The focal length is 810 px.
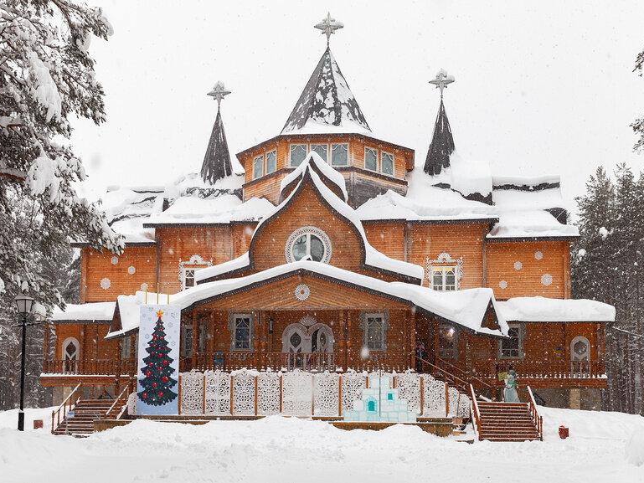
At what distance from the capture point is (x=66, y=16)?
13.9 metres

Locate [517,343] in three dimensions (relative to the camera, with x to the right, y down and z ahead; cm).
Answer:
(733, 384, 3069)

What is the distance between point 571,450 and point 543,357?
560 inches

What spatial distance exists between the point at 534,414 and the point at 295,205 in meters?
10.7

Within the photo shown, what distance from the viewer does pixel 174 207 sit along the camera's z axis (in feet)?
112

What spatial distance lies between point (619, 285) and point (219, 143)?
75.1 feet

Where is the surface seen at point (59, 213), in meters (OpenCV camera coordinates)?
(-4.34, -0.46, 13.37)

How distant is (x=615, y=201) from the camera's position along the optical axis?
4713cm

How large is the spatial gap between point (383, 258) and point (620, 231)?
21.2 m

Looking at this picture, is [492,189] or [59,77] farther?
[492,189]

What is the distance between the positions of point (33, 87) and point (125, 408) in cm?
1101

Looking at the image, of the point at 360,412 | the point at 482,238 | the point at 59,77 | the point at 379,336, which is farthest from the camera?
the point at 482,238

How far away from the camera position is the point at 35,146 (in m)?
12.9

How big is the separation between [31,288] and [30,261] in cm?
56

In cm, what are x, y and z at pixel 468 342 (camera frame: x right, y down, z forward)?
(457, 316, 2542)

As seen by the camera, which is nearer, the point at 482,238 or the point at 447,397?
the point at 447,397

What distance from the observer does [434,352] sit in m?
24.7

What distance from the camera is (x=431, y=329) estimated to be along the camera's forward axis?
82.3 feet

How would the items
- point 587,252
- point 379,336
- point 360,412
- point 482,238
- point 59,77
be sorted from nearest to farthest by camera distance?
point 59,77, point 360,412, point 379,336, point 482,238, point 587,252

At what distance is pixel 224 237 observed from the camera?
108 feet

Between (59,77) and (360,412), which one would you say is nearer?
(59,77)

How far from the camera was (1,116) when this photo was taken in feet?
42.5

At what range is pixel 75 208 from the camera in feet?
43.6
